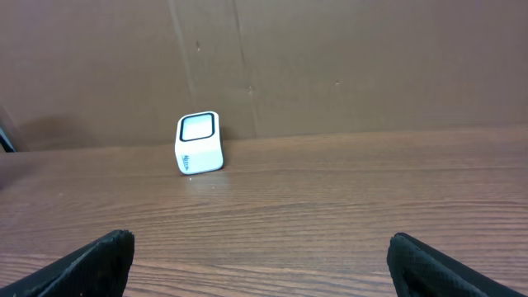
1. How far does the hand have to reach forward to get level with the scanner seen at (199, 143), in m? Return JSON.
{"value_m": 0.399}
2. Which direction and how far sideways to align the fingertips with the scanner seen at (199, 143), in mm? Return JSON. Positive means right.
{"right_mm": -123}
